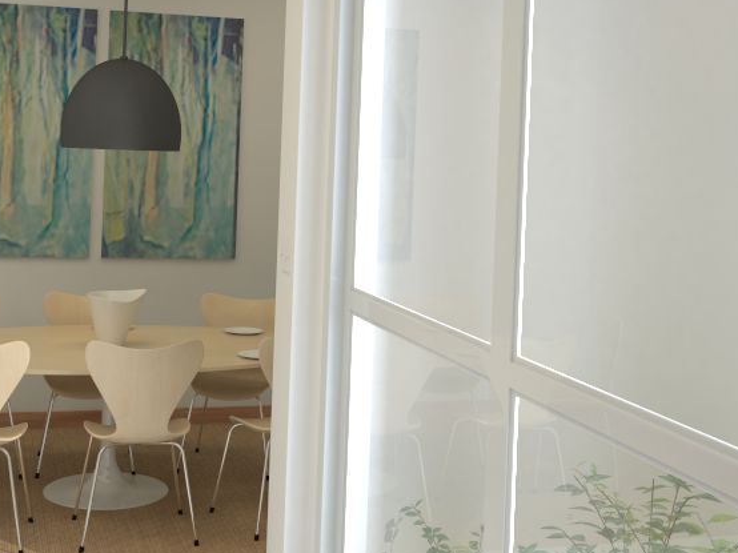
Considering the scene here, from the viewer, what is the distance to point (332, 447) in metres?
4.25

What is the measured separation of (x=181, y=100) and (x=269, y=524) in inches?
132

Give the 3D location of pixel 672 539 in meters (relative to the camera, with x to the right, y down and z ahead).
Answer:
(0.56, 0.48, 2.28)

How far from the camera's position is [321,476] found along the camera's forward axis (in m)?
4.26

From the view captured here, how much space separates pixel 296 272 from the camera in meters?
4.29

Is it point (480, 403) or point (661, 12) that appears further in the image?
point (480, 403)

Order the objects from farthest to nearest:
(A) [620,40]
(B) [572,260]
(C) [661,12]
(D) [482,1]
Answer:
1. (D) [482,1]
2. (B) [572,260]
3. (A) [620,40]
4. (C) [661,12]

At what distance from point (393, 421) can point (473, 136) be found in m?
1.04

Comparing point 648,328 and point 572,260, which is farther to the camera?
point 572,260

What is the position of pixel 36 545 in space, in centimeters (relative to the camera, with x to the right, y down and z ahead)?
(-143, 115, 517)

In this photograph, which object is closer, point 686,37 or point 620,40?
point 686,37

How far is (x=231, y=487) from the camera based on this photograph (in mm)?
6161

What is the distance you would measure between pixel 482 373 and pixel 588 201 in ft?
2.21

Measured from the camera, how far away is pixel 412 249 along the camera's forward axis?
3.57 meters

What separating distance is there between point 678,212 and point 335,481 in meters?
2.31

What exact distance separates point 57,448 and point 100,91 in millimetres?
2255

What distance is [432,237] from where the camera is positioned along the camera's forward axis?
11.2ft

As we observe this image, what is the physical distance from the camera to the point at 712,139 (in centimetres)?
212

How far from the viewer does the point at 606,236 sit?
2479 millimetres

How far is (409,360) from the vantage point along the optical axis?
3598 millimetres

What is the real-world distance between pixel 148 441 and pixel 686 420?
338 centimetres

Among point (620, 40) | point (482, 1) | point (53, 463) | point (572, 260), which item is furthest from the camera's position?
point (53, 463)

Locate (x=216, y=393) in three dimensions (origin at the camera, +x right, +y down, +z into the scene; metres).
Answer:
(-0.81, 0.62, 6.32)
